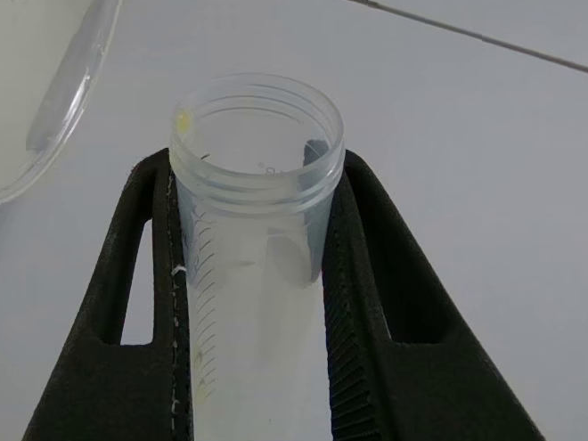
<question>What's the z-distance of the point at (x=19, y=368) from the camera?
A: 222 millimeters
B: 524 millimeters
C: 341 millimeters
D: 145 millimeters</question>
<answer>C</answer>
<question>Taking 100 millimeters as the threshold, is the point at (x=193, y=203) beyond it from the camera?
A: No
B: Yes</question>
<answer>B</answer>
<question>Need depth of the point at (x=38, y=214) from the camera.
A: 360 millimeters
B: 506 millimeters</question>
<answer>A</answer>
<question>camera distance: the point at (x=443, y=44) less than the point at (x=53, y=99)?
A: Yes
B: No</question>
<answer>B</answer>
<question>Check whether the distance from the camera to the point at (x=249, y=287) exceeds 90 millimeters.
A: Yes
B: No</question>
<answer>A</answer>
